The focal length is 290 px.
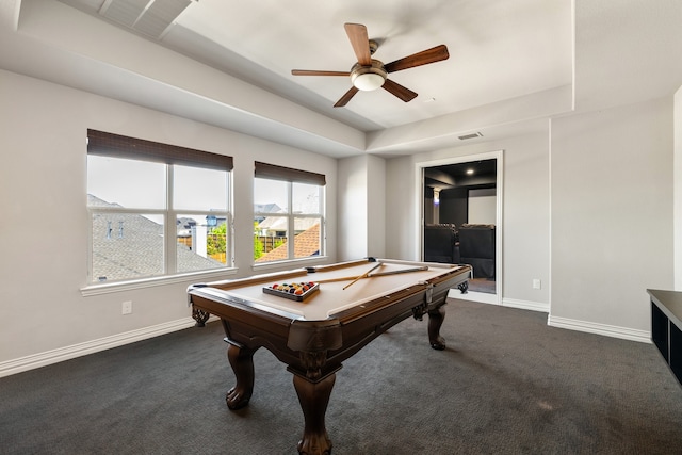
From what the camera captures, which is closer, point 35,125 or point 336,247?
point 35,125

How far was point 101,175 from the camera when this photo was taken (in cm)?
284

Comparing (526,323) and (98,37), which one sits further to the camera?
(526,323)

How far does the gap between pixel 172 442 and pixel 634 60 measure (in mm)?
3965

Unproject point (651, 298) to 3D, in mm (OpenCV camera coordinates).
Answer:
(2061, 474, 1953)

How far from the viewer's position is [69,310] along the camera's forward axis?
258 centimetres

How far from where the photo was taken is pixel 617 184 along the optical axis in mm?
3039

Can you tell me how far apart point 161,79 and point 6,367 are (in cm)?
257

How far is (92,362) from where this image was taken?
2.46 m

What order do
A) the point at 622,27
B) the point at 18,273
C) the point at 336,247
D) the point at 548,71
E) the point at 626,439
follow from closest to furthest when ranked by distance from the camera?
the point at 626,439 → the point at 622,27 → the point at 18,273 → the point at 548,71 → the point at 336,247

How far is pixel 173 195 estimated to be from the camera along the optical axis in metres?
3.30

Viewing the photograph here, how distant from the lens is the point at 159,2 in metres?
1.95

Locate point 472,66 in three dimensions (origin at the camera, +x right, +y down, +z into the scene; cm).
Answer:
(128, -156, 286)

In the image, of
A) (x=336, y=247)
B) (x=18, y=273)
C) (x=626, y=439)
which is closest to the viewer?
(x=626, y=439)

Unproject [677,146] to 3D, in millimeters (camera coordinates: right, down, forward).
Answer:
(3116, -751, 2729)

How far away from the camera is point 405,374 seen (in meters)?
2.26

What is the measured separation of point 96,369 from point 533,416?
3154 millimetres

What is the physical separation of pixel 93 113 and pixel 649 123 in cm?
533

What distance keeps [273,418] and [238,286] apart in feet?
2.76

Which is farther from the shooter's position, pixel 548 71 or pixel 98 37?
pixel 548 71

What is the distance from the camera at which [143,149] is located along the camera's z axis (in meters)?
2.99

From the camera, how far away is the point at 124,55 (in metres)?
2.29

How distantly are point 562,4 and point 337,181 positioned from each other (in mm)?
3751
